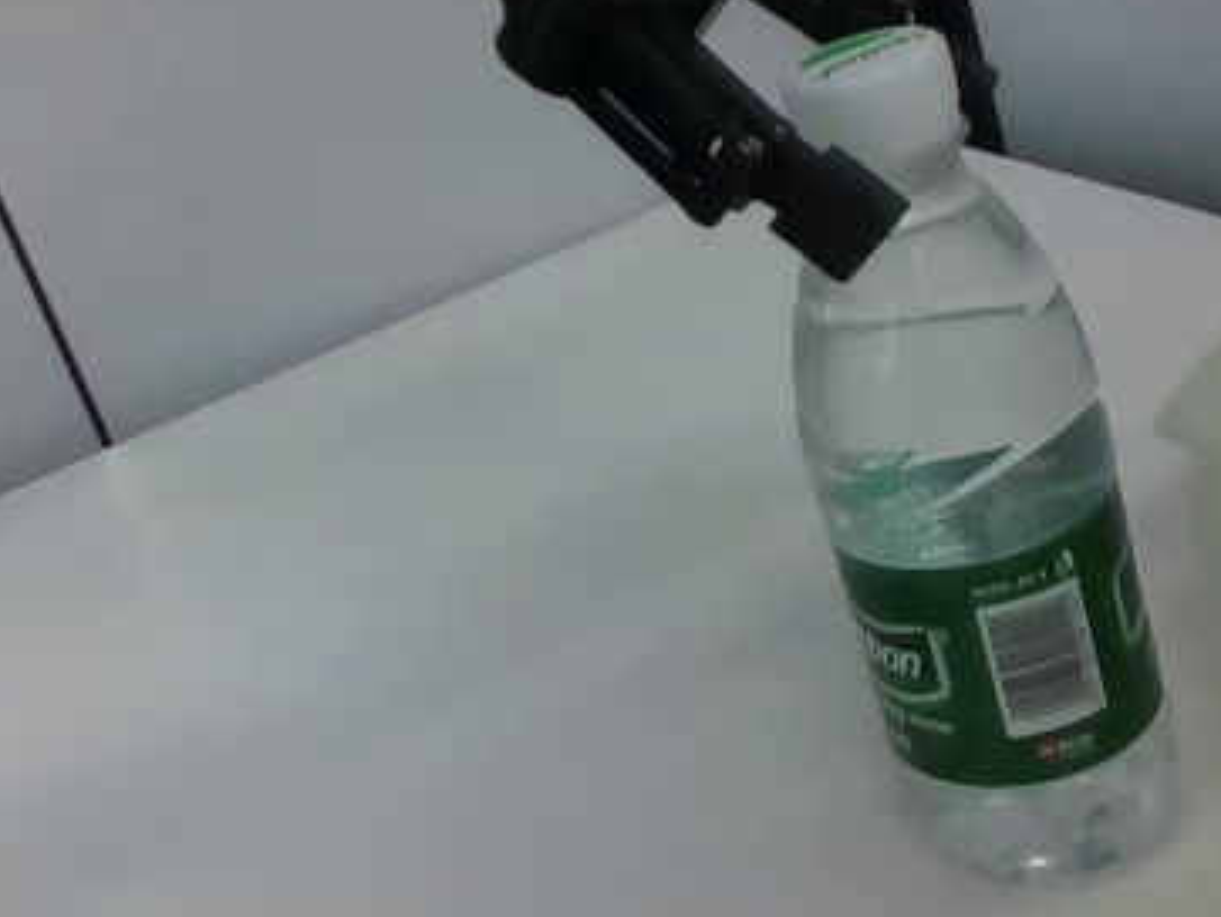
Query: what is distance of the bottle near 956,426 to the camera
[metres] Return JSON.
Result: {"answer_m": 0.387}
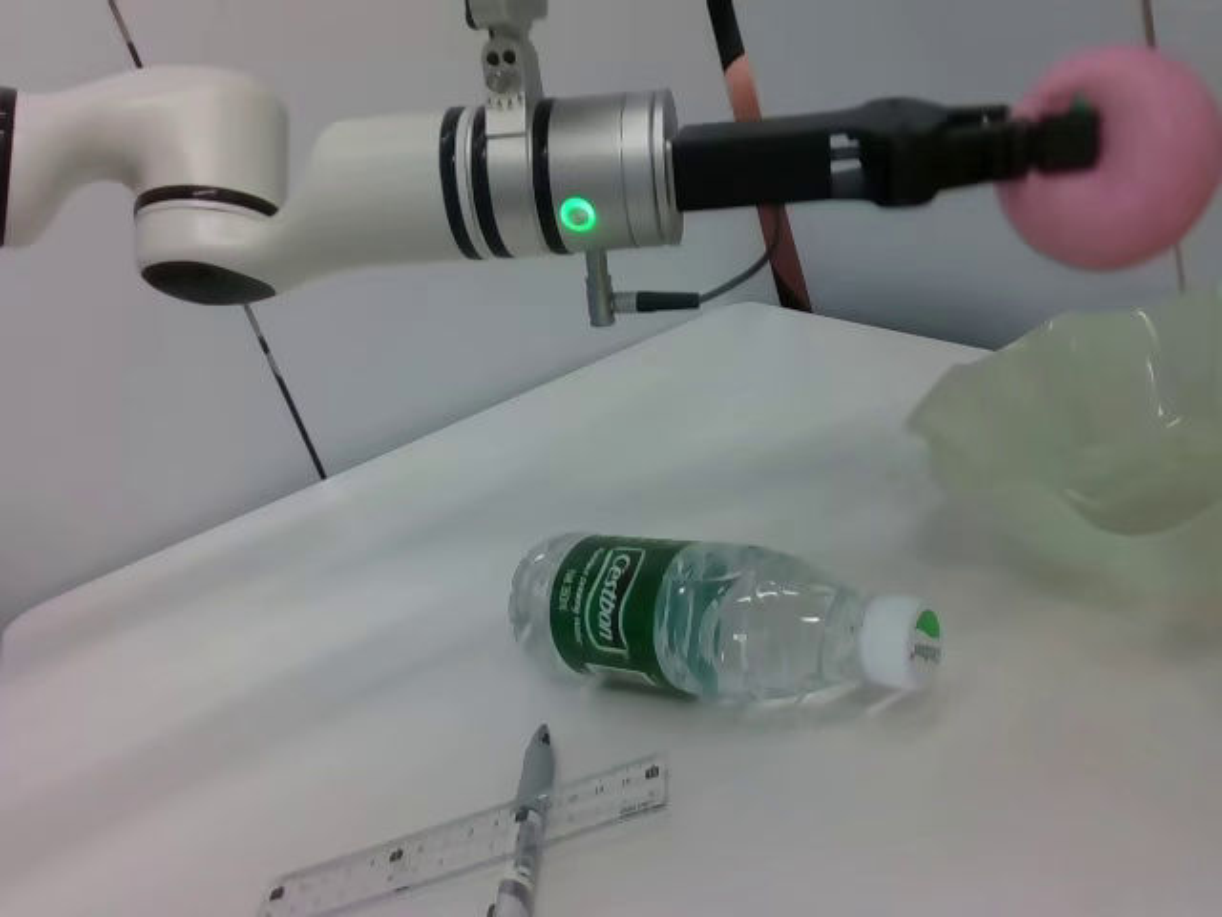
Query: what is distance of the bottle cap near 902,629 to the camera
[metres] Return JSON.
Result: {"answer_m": 0.388}
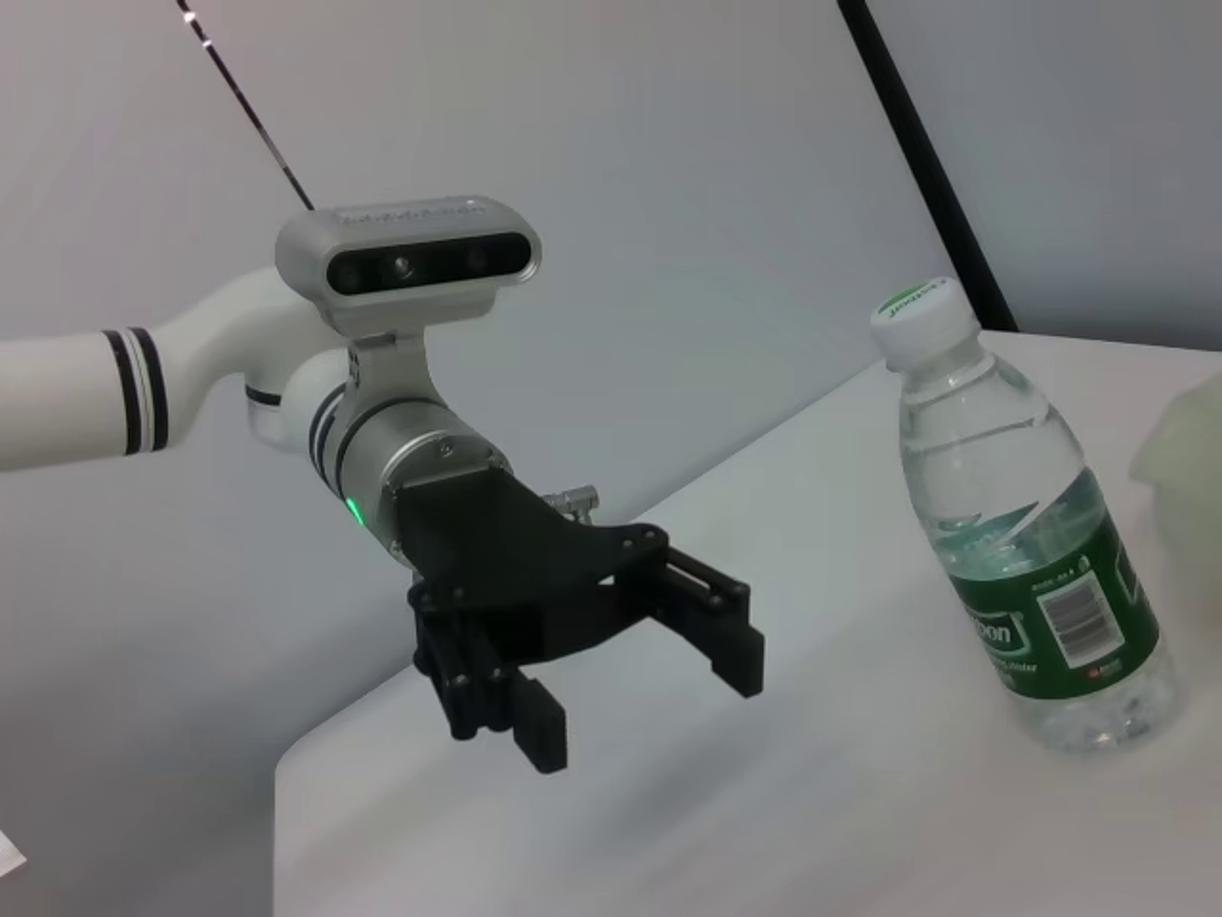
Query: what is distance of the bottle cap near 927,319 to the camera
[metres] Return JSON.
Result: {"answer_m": 0.374}
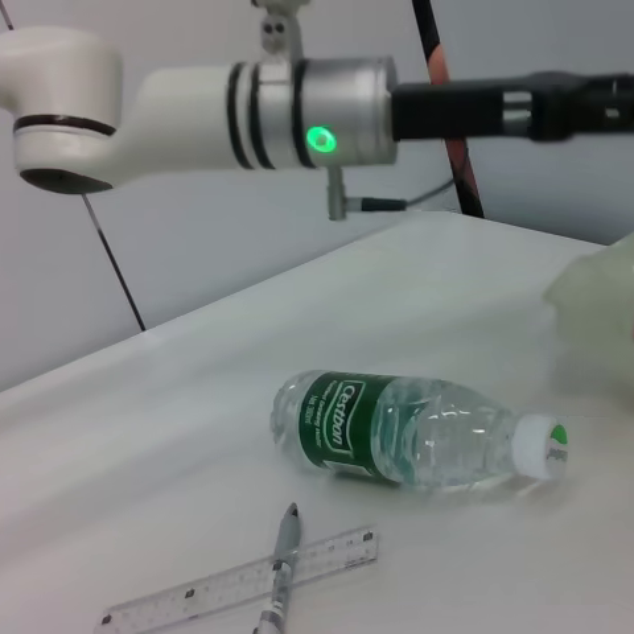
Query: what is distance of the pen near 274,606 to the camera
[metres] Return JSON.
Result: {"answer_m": 0.381}
